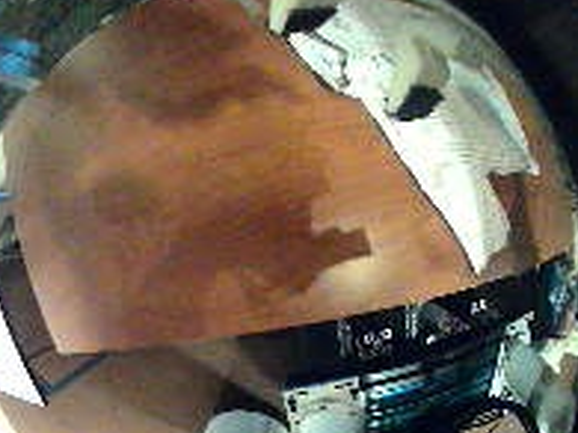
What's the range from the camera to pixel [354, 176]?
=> roughly 10.7 inches
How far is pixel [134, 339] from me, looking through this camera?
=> roughly 9.6 inches
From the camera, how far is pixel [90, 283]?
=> roughly 9.8 inches
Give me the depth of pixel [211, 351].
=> roughly 36.6 inches
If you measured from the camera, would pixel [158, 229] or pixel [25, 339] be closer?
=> pixel [158, 229]
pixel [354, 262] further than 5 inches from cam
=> yes
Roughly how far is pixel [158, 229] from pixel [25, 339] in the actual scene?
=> roughly 93.3 inches
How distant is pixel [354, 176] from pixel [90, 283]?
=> roughly 16.1 inches
